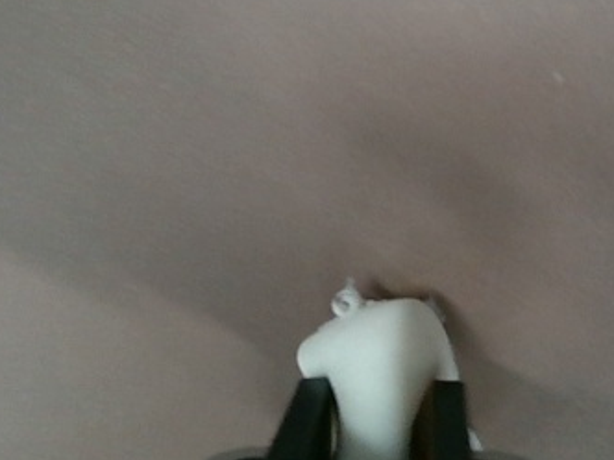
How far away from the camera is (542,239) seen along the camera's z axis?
157mm

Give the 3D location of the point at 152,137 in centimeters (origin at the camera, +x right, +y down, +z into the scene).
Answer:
(-3.6, -2.2, 17.8)

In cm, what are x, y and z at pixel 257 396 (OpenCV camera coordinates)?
(-1.2, 4.3, 19.6)

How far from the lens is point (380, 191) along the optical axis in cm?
16.5

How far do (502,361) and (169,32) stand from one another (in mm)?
110

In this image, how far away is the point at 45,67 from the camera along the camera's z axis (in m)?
0.18

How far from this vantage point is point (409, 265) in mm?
170

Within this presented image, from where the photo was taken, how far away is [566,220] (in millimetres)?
154

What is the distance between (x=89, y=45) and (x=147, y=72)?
15 mm

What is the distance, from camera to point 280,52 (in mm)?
160

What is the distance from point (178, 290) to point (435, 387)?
0.237 feet

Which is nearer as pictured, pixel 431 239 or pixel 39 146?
pixel 431 239

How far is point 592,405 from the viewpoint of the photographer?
16.8 cm

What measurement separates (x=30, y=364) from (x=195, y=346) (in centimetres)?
5.1

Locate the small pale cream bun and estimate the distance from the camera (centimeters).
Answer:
(376,442), 14.5 centimeters

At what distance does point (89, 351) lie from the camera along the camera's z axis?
20.8 cm

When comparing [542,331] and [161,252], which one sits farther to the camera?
[161,252]
